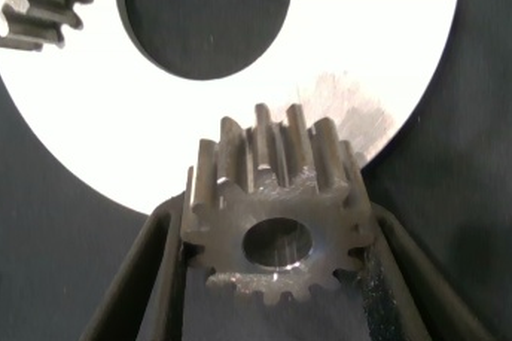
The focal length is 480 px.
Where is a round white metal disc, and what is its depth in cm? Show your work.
Location: (121, 118)
Edge pixels: (8, 87), (424, 87)
Size in the image = 424 - 8 = 416 px
True size ≈ 12.3 cm
Depth = focal length × true size / size in the image = 480 × 12.3 / 416 = 14.2 cm
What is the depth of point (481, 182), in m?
0.149
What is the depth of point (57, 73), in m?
0.146
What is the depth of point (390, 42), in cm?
13.1
